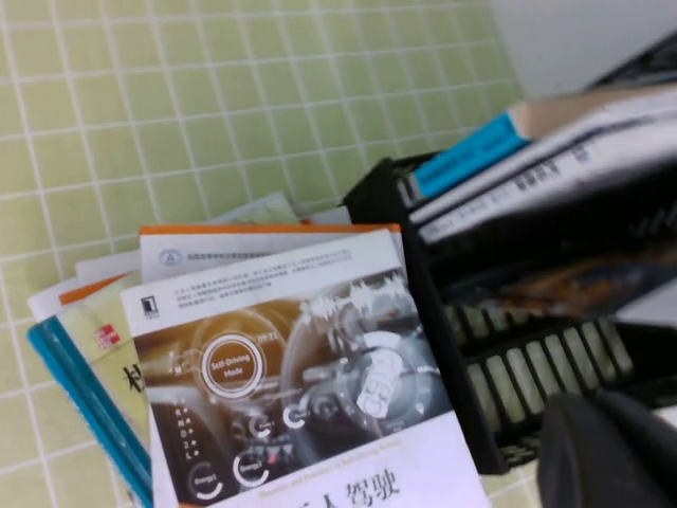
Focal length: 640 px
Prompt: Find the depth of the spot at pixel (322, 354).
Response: roughly 0.426 m

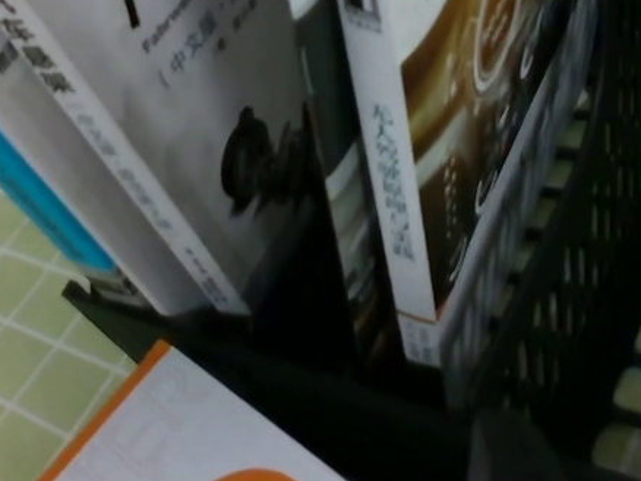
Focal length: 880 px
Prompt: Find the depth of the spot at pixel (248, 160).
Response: roughly 0.310 m

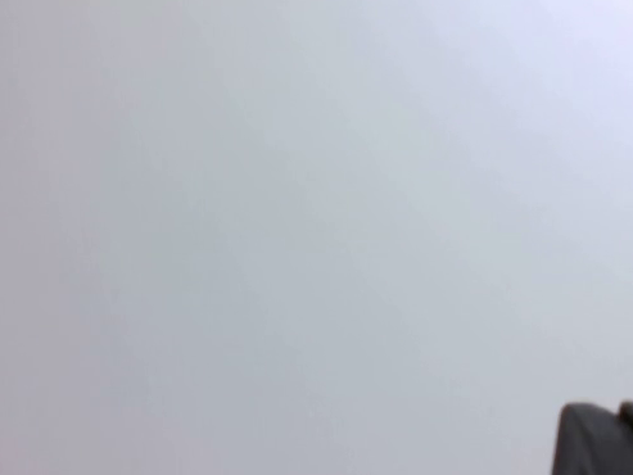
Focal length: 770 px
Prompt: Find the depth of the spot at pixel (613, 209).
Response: roughly 0.567 m

